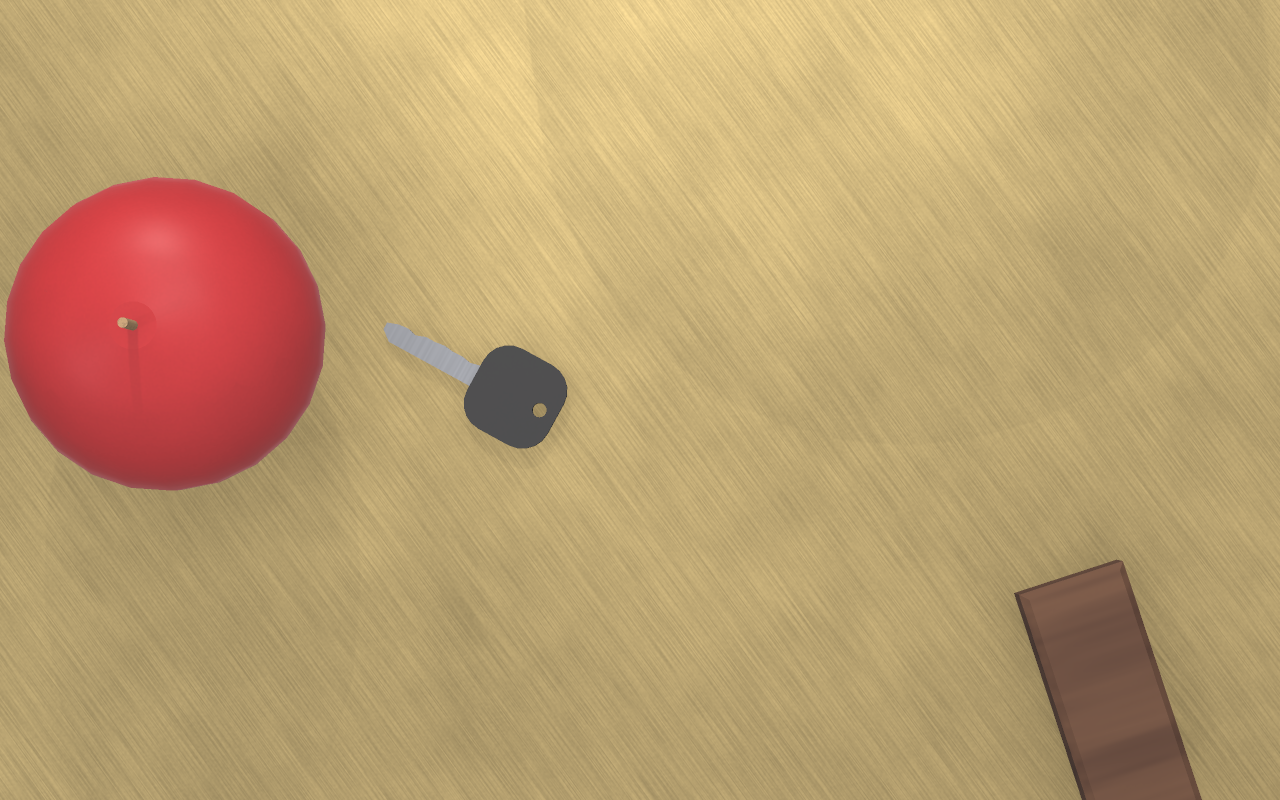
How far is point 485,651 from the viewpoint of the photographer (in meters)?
0.59

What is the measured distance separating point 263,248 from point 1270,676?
299mm

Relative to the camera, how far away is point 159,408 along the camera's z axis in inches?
20.64

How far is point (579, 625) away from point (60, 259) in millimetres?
173

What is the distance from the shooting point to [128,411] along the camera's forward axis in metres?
0.52

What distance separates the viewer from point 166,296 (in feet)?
1.71

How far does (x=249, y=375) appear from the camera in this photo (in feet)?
1.74

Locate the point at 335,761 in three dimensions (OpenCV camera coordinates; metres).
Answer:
(-0.085, 0.101, 0.592)

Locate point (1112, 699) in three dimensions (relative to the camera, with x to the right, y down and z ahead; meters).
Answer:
(0.129, 0.082, 0.581)

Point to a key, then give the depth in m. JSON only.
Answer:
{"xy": [496, 387], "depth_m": 0.592}

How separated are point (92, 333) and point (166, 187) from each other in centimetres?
4.5

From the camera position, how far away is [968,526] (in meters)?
0.59

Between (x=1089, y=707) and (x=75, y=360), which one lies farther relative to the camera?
(x=1089, y=707)

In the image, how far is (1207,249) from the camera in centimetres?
59.6

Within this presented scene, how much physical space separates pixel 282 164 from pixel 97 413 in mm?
105

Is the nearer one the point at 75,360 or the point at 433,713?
the point at 75,360

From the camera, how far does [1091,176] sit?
1.958 ft

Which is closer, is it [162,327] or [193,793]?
[162,327]
